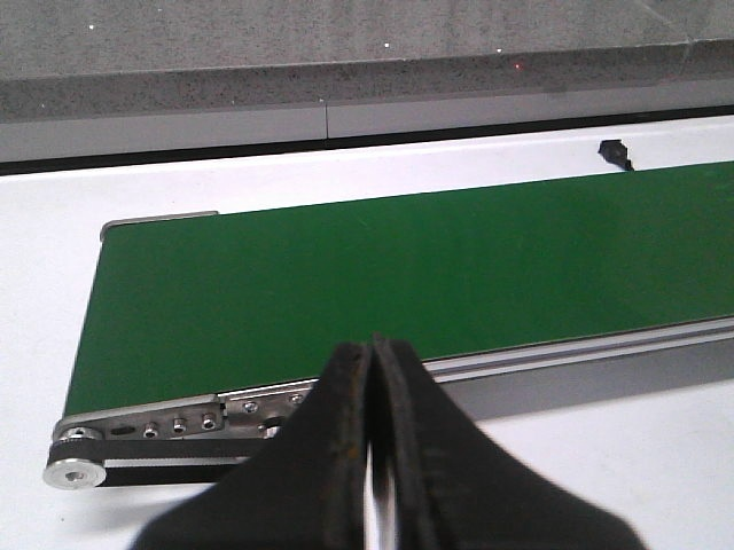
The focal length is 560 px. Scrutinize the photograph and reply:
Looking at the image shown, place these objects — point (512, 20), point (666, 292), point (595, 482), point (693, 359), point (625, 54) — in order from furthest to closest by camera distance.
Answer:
point (512, 20) > point (625, 54) > point (693, 359) > point (666, 292) > point (595, 482)

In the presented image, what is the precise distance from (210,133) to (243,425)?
0.35 metres

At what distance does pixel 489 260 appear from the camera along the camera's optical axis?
0.37 metres

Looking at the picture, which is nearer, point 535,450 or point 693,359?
point 535,450

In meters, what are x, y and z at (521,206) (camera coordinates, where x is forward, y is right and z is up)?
(0.414, 0.113, 0.031)

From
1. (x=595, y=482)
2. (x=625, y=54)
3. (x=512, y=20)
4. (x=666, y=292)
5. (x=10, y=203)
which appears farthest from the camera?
(x=512, y=20)

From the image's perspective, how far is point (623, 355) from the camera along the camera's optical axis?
34.3 cm

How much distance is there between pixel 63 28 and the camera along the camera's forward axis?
572 mm

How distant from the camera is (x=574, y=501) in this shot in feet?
0.21

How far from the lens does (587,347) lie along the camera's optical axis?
1.083 ft

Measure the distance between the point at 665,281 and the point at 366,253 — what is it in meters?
0.19

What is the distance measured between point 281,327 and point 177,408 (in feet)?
0.23

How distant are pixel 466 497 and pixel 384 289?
0.947 ft

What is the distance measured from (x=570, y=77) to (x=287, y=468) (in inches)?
23.10

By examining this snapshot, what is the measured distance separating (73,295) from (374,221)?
239 millimetres

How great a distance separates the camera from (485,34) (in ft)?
1.90

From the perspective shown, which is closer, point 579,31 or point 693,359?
point 693,359

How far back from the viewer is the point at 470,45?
21.98 inches

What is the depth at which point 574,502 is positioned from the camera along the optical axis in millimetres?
63

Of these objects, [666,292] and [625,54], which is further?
[625,54]

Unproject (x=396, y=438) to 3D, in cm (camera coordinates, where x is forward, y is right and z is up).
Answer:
(8.3, 0.4, -2.8)

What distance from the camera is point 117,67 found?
1.675ft

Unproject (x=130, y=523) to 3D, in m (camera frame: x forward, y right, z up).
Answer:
(0.312, -0.131, -0.151)
